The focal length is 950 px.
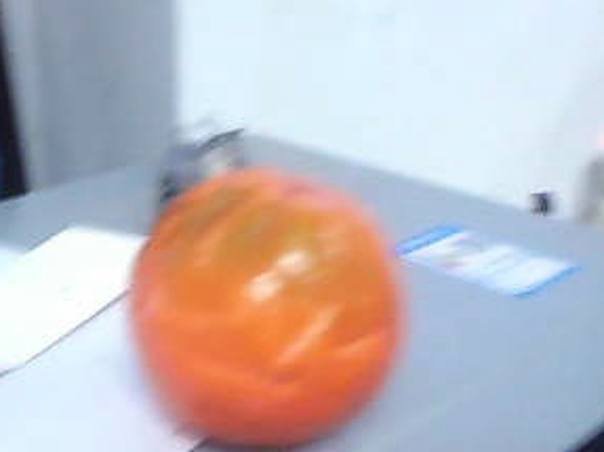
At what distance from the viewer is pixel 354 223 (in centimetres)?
24.9

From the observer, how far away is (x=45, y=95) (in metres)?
0.763

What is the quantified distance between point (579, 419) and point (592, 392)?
0.059 feet

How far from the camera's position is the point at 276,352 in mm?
230

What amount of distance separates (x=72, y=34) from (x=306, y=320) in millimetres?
538

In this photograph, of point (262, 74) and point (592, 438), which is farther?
point (262, 74)

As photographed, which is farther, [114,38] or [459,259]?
[114,38]

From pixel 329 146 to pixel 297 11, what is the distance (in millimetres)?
109

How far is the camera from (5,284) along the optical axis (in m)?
0.345

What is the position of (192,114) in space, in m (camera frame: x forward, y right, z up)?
(0.647, -0.074, 0.075)

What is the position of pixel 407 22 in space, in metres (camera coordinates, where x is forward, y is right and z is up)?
(0.775, 0.080, 0.157)

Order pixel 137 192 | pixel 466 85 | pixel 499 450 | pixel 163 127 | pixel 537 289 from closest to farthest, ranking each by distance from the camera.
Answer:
pixel 499 450, pixel 537 289, pixel 137 192, pixel 163 127, pixel 466 85

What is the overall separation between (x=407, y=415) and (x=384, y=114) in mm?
523

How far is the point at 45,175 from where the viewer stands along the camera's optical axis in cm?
79.3

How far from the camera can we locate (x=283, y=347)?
0.230 m

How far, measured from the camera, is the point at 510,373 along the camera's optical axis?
1.027ft

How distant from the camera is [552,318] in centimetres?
35.1

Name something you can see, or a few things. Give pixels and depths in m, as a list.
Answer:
- orange [262,307]: 0.229 m
